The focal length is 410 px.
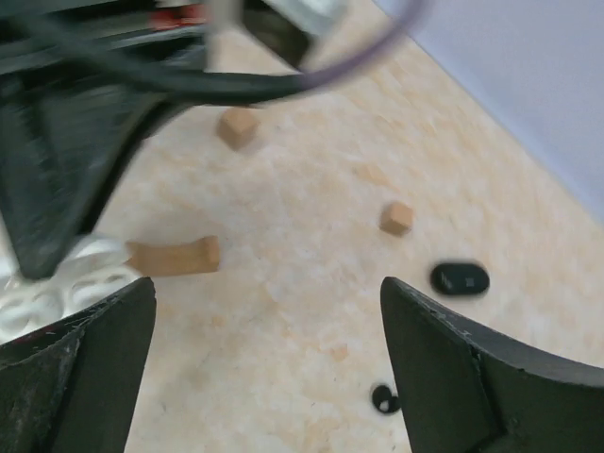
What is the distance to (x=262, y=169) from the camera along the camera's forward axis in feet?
1.407

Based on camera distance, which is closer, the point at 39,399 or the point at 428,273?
the point at 39,399

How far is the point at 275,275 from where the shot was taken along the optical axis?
380mm

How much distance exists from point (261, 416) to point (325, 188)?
23.5cm

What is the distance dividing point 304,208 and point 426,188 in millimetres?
163

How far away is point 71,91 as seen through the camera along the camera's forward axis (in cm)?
15.6

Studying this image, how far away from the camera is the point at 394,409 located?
14.06 inches

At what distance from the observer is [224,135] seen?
16.62 inches

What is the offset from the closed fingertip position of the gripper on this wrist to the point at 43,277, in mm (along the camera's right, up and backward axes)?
(-94, 0, -12)

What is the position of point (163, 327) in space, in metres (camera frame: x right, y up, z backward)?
(-0.113, -0.083, -0.327)

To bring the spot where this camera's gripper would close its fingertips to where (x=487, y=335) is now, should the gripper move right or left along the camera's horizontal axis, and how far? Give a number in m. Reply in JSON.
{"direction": "right", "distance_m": 0.055}

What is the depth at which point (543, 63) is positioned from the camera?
55.1 cm

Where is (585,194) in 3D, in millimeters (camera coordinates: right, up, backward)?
(396, 44, -590)

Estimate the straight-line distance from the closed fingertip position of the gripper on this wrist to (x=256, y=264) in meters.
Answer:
0.232

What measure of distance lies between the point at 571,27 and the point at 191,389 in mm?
587

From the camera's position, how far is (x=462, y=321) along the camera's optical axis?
0.105 m

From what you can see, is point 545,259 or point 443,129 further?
point 443,129

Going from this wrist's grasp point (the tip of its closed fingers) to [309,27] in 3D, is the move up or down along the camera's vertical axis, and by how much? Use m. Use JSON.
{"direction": "up", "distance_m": 0.106}

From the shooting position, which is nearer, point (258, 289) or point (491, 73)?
point (258, 289)

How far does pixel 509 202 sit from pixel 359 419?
0.343 metres

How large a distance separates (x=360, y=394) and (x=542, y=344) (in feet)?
0.743

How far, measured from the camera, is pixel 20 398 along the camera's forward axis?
0.065 meters

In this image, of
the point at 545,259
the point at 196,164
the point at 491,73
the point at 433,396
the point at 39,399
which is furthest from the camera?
the point at 491,73

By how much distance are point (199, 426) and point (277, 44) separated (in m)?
0.271

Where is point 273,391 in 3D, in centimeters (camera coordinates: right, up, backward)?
(-2.4, -13.6, -33.4)

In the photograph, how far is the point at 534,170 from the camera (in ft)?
1.899

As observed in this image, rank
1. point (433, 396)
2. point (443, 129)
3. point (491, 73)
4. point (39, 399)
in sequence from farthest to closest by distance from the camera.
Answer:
point (491, 73) → point (443, 129) → point (433, 396) → point (39, 399)
